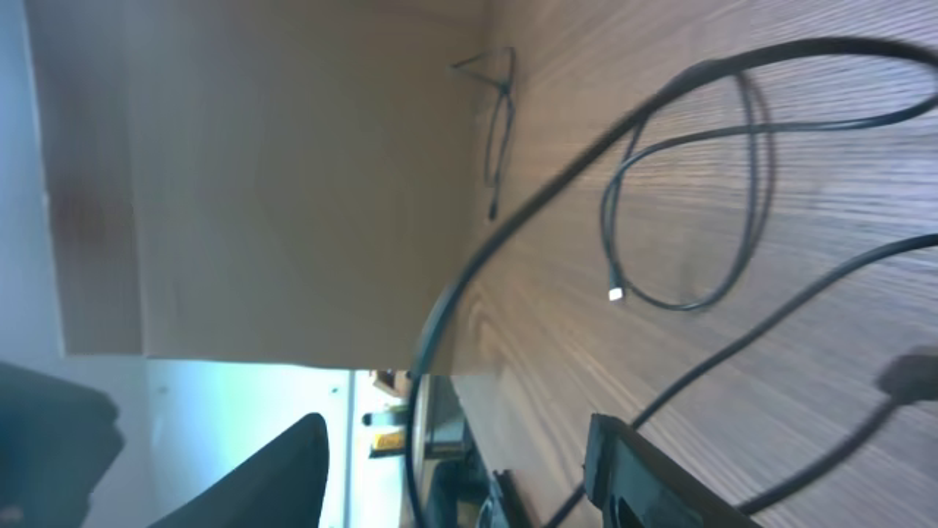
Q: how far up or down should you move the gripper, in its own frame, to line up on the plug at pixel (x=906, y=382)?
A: Down by 3.4 centimeters
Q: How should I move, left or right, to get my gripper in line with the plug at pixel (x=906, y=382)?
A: Right
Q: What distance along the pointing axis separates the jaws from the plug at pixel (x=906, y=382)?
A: 6.0 centimeters
